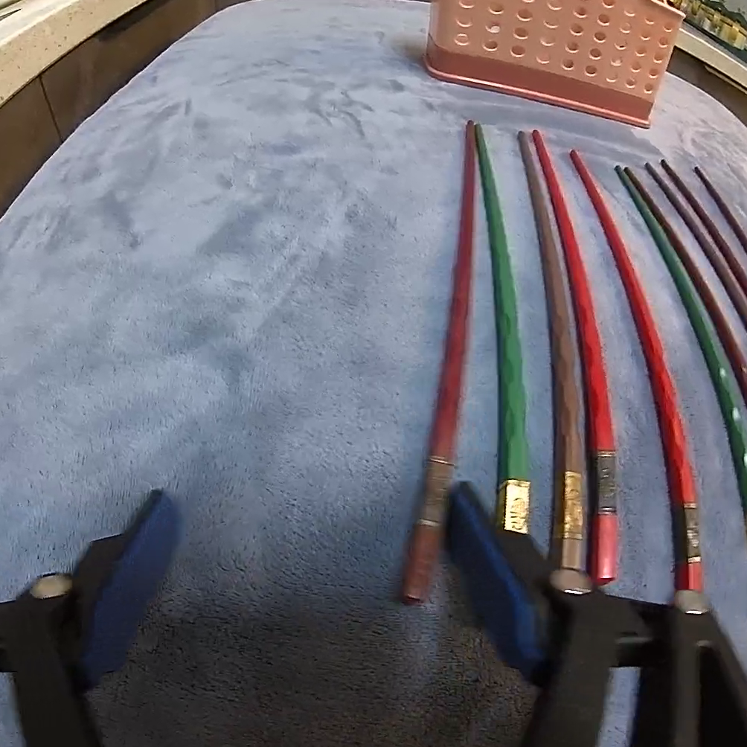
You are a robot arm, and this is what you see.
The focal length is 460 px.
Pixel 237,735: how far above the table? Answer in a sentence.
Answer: It's 0.0 cm up.
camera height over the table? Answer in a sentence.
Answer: It's 11.8 cm up.
